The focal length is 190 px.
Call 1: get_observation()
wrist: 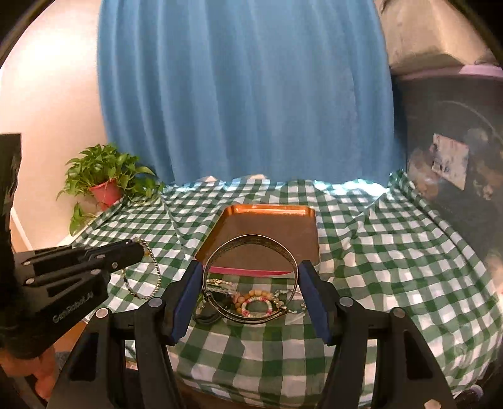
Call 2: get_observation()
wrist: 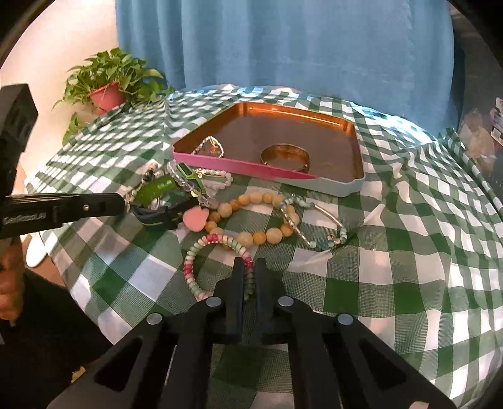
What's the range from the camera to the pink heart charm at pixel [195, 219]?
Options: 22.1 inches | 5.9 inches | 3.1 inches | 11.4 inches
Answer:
5.9 inches
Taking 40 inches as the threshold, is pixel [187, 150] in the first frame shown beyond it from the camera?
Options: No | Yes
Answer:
No
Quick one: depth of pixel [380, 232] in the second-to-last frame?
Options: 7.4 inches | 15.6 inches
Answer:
15.6 inches
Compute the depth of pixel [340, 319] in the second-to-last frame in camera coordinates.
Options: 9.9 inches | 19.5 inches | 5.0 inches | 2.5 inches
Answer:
2.5 inches
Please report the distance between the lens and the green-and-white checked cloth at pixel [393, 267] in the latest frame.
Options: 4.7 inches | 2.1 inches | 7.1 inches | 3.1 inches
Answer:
4.7 inches
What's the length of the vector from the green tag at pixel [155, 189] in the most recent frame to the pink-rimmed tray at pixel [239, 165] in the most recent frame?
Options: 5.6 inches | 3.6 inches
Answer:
3.6 inches
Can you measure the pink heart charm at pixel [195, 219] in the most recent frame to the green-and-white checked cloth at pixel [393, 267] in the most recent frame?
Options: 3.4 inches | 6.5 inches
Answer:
6.5 inches
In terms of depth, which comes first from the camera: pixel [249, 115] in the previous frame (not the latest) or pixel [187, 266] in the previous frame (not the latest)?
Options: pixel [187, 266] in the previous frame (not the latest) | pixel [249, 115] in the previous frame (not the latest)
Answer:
pixel [187, 266] in the previous frame (not the latest)
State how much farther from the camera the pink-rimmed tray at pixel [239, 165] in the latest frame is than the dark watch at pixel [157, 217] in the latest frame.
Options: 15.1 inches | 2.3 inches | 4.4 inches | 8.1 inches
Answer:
2.3 inches
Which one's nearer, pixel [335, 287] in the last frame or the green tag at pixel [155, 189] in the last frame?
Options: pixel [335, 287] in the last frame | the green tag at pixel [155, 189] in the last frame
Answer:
pixel [335, 287] in the last frame
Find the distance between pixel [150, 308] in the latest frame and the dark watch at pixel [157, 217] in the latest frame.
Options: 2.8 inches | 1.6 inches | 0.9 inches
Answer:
2.8 inches
